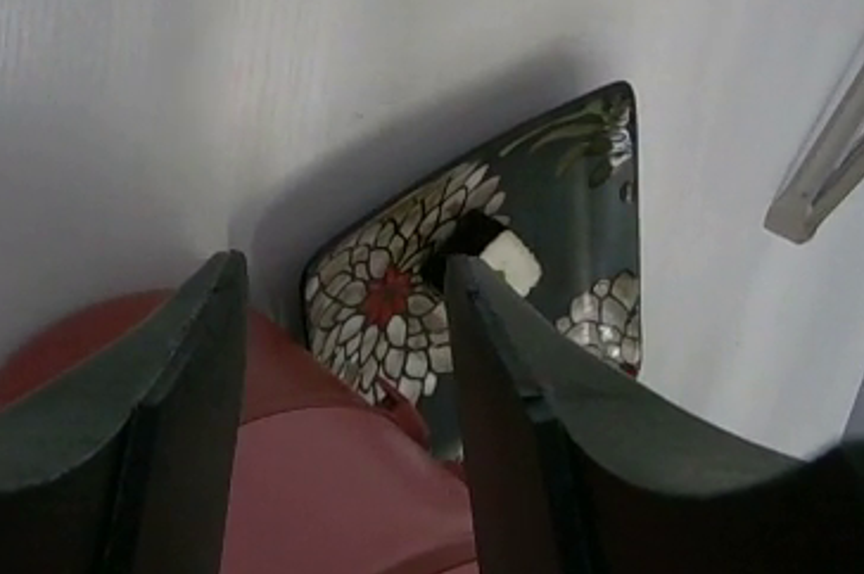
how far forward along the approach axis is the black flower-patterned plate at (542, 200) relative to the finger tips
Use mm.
around 175 millimeters
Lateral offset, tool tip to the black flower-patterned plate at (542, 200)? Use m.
0.082 meters to the right
